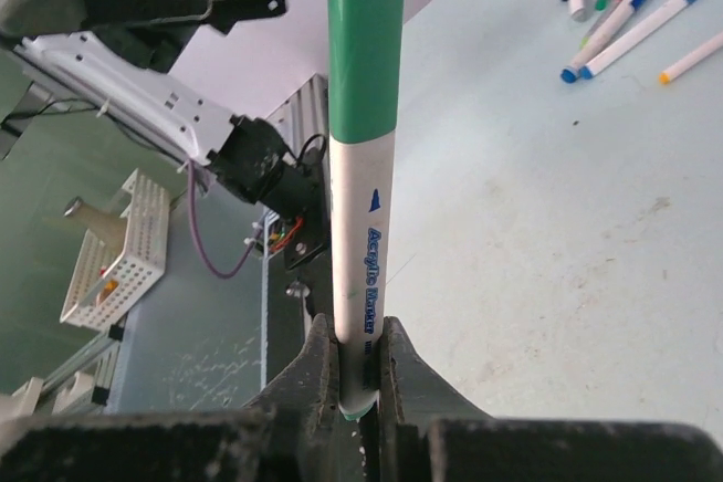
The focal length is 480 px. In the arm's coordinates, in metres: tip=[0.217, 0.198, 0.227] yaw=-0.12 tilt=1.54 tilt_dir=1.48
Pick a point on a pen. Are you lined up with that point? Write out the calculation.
Pen: pixel (631, 43)
Spot straight below the gripper: (591, 466)
Error right in the image ≈ 0.130 m
Error up in the image ≈ 0.325 m
Image right, in the arm's axes = (cos(yaw), sin(yaw)) = (cos(-0.12), sin(-0.12)) = (0.993, -0.120)
Image up, in the arm's axes = (-sin(yaw), cos(yaw)) = (0.120, 0.993)
Move = error right × image right + error up × image up = 0.130 × (0.993, -0.120) + 0.325 × (0.120, 0.993) = (0.168, 0.307) m
Target = tip + move = (0.217, 0.198) + (0.168, 0.307) = (0.385, 0.505) m
Length of the move = √(0.168² + 0.307²) = 0.350 m
Lined up (within 0.02 m)? 0.350 ≥ 0.02, so no
